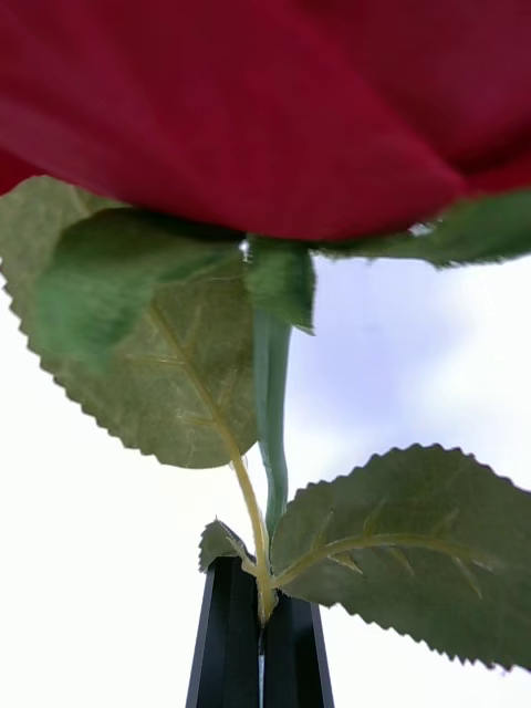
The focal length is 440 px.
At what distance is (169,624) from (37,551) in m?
0.07

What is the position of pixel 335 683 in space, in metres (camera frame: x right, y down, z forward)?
(0.038, 0.173, 0.226)

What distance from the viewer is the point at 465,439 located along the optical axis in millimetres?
200

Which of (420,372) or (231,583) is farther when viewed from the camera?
(420,372)

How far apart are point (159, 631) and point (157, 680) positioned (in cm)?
3.0

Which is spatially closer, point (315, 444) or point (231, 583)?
point (231, 583)

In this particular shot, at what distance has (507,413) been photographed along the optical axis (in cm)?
19.9

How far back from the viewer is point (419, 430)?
7.78 inches

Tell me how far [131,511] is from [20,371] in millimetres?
77

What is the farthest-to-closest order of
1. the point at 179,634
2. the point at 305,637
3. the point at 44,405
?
the point at 179,634
the point at 44,405
the point at 305,637

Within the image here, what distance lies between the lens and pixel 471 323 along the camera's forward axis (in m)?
0.19

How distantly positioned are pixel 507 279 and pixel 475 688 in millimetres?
222

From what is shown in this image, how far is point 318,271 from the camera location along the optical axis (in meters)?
0.18

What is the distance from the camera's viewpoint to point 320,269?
0.18 meters

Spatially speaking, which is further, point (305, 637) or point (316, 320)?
point (316, 320)

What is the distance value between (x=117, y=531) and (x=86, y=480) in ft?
0.09

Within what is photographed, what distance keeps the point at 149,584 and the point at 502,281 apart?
0.692 feet

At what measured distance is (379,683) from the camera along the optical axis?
228 millimetres

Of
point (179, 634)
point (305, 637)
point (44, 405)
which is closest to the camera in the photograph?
point (305, 637)

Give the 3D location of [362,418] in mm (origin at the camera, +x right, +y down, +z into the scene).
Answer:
(44, 29, 194)

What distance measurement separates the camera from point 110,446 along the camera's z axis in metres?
0.19

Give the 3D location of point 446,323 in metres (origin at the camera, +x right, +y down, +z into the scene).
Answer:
(0.079, -0.013, 0.187)

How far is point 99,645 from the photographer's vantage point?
0.684 feet
